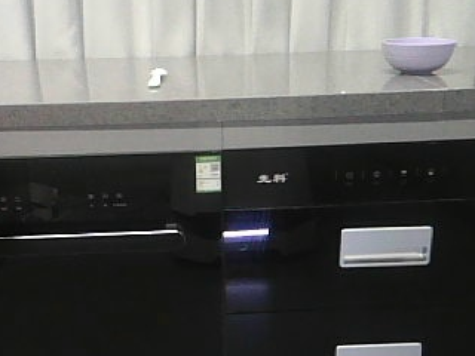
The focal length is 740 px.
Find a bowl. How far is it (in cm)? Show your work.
Position in the image: (414, 55)
Opposite edges: (385, 55), (450, 55)
Apparent size = 450 - 385 = 65 px
Physical size ≈ 11.3 cm
Distance from the camera = focal length · physical size / apparent size = 740 · 11.3 / 65 = 128.6 cm
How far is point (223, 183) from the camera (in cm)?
128.3
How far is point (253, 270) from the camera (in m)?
1.345
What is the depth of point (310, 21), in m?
1.787
